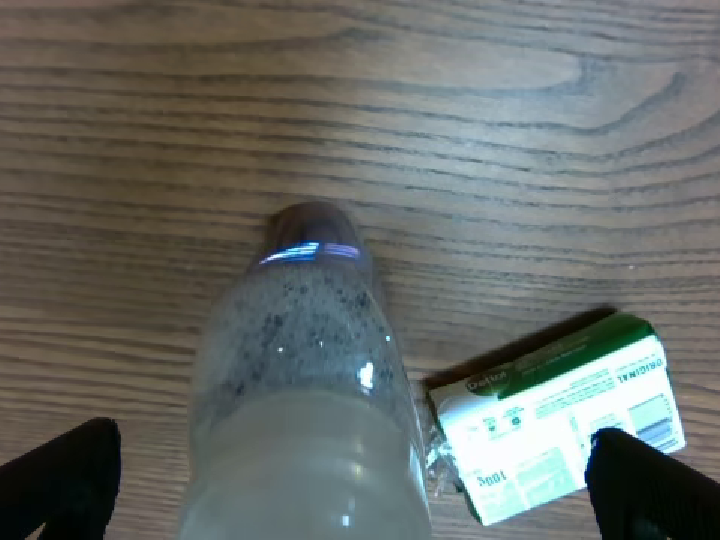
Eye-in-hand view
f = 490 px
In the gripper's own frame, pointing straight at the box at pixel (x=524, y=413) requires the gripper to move down.
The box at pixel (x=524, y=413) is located 10 centimeters from the end effector's fingertips.
